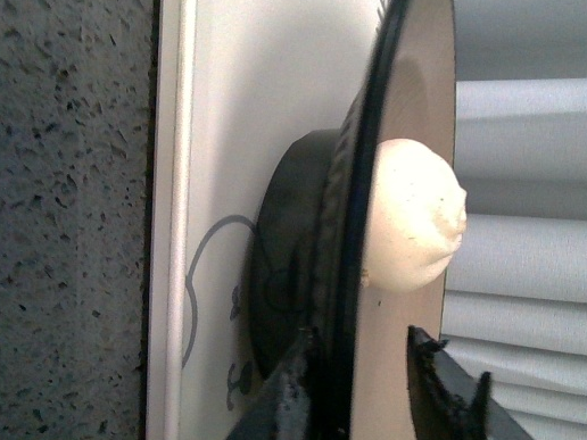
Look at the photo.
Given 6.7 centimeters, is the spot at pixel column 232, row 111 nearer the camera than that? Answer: no
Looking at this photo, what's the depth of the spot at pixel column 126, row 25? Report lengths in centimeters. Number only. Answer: 10.8
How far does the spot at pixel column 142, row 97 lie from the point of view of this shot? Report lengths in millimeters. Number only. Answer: 112
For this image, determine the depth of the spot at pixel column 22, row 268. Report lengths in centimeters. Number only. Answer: 8.7
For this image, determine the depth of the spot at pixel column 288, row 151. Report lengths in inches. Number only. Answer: 6.6
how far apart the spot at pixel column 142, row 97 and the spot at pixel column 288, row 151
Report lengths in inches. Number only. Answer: 2.6
